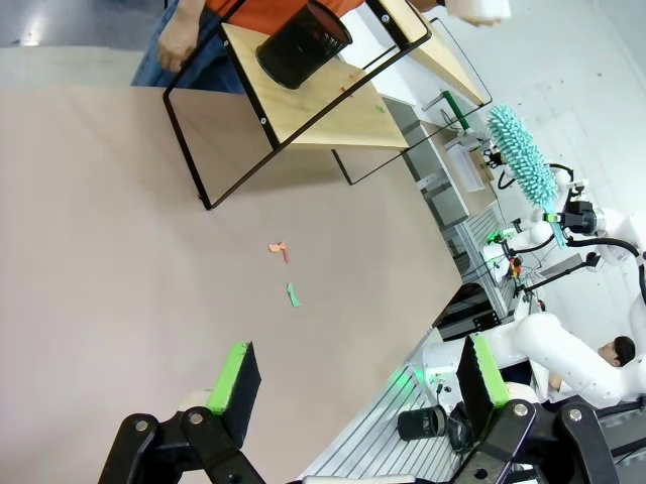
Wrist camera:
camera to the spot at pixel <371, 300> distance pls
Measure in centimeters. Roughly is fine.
69 cm

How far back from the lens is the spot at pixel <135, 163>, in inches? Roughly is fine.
17 in

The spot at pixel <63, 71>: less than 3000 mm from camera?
yes

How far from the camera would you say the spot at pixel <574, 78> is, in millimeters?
2966 mm

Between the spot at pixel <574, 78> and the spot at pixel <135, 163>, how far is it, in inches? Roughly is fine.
168 in

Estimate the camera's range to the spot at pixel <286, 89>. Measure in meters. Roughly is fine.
0.45 m

